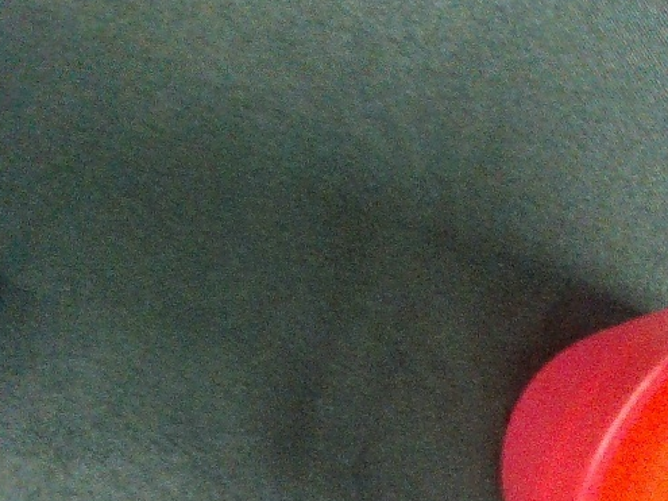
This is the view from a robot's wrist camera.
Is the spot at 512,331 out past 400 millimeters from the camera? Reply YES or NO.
NO
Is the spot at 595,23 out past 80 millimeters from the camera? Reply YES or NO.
YES
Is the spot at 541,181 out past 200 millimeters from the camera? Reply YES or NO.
NO
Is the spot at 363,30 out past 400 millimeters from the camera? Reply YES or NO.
NO
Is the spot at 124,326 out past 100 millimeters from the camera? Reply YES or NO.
YES
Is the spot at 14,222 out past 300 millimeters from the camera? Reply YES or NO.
NO
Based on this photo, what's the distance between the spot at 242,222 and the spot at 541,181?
61 millimeters
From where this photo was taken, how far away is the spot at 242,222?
168 millimeters
